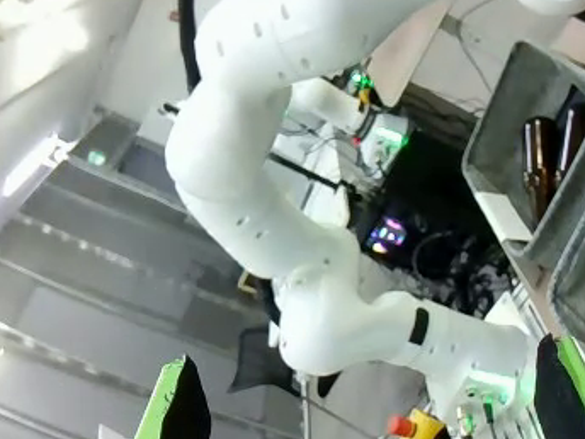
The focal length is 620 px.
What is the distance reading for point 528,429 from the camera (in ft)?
2.55

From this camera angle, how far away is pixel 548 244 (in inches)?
23.01

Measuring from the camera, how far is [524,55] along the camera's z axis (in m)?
0.75

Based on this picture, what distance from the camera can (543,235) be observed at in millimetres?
579

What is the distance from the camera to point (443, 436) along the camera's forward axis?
967mm

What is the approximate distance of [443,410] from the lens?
0.93 m

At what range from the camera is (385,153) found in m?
1.95
